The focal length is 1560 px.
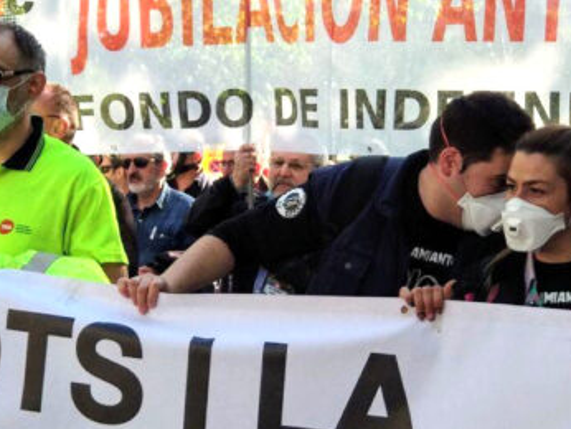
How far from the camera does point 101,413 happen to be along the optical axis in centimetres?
371

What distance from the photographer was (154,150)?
264 inches

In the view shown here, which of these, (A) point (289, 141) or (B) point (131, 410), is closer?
(B) point (131, 410)

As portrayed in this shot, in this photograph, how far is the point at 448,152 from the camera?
12.3 ft

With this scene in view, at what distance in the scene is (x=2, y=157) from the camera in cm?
420

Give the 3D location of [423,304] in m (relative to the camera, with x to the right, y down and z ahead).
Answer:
(0.30, 0.20, 3.47)

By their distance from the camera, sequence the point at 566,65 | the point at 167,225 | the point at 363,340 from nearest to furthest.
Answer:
1. the point at 363,340
2. the point at 566,65
3. the point at 167,225

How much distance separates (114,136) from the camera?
264 inches

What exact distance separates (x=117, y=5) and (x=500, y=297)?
3.51 m

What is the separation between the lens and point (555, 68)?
6.20 meters

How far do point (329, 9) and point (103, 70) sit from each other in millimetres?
1037

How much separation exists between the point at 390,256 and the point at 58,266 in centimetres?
86

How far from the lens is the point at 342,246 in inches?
151

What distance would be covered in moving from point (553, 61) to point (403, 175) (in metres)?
2.54

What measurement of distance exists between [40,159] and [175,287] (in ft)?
2.06

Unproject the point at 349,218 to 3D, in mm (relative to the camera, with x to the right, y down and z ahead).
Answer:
(158, 10, 3890)

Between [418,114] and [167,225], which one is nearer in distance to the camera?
[418,114]

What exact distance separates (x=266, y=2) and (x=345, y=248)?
9.51 ft

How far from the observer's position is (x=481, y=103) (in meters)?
3.77

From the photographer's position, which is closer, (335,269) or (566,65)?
(335,269)

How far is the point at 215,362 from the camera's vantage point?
3660 mm

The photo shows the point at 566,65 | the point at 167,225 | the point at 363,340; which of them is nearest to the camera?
the point at 363,340

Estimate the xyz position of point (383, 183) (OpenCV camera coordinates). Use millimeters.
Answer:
(241, -75, 3855)
